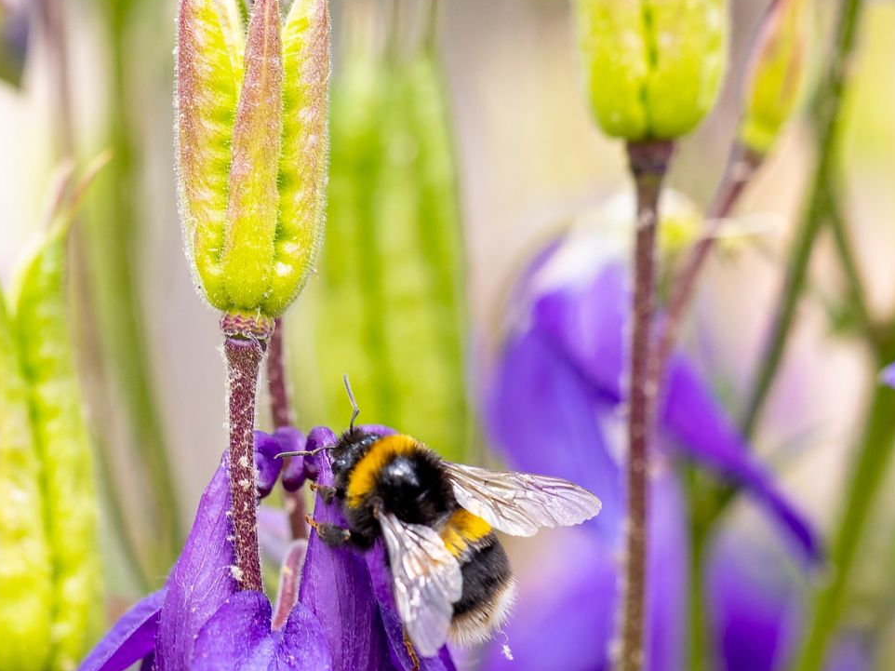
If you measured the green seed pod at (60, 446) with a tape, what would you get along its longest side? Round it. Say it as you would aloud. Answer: Three centimetres.
